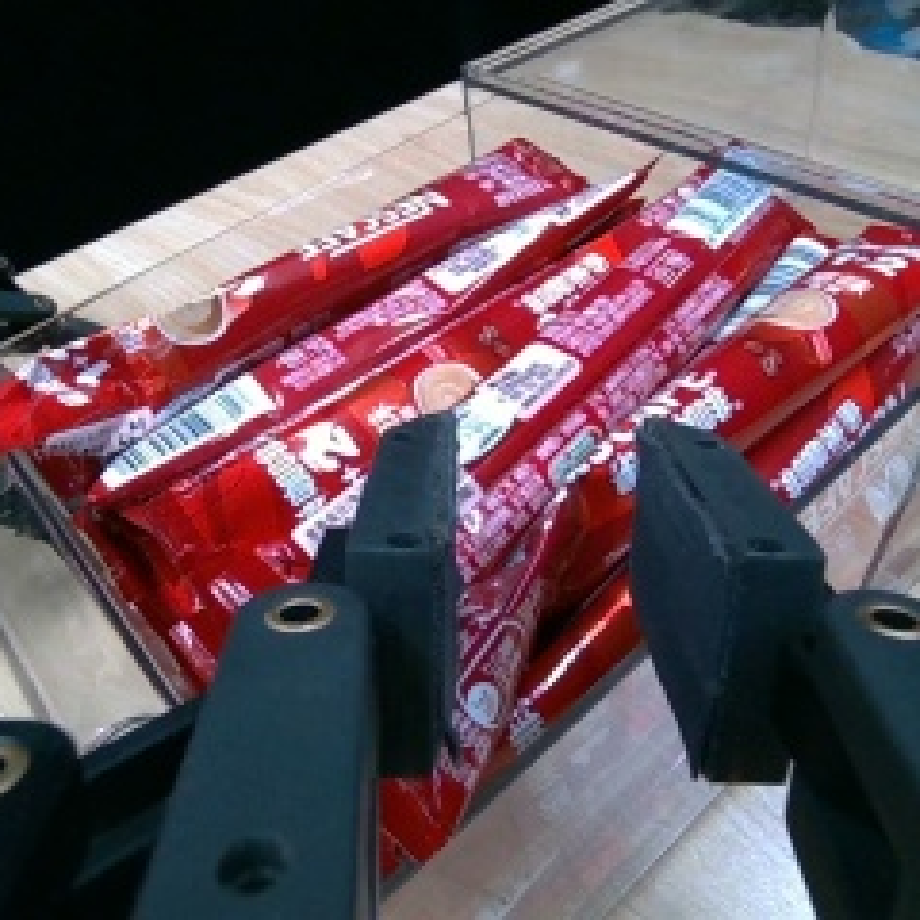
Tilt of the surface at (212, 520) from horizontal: 45°
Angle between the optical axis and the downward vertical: 46°
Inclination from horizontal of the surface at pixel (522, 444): 35°
